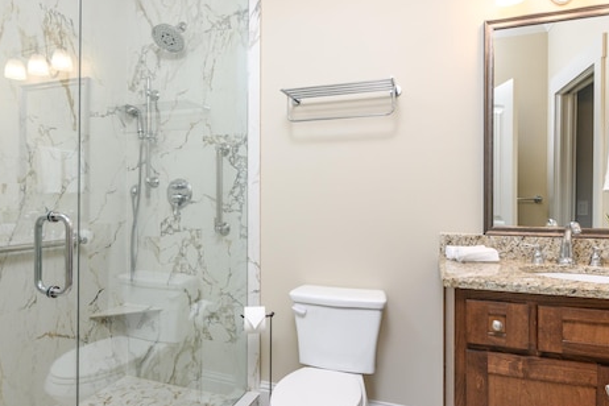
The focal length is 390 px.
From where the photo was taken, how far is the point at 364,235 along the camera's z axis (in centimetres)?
195

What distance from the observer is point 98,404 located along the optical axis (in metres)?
1.61

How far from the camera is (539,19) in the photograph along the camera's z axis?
170 centimetres

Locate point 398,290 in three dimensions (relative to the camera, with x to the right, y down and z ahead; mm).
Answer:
(457, 426, 1900)

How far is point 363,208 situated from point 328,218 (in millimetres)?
184

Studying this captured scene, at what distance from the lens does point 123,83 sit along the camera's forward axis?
1.79 m

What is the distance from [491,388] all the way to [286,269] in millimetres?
1100

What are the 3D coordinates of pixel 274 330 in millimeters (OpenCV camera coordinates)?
(-164, 692, 2111)

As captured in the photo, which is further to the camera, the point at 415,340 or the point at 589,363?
the point at 415,340

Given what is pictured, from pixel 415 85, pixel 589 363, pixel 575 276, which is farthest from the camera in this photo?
pixel 415 85

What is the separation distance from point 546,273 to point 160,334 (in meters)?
1.68

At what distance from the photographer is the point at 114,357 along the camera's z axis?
68.0 inches

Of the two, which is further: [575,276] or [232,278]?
[232,278]

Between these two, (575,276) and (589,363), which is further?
(575,276)

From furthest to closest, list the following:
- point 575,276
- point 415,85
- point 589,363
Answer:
point 415,85
point 575,276
point 589,363

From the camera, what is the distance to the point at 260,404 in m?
2.12

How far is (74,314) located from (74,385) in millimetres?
313

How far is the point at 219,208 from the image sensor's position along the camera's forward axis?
6.71 ft

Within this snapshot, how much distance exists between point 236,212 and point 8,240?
1016 millimetres

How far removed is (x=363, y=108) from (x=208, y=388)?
5.22 feet

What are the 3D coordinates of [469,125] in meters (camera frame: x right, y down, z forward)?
(0.76, -0.36, 1.80)

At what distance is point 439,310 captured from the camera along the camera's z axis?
1.84 metres

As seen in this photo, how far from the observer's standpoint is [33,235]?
1.61 meters
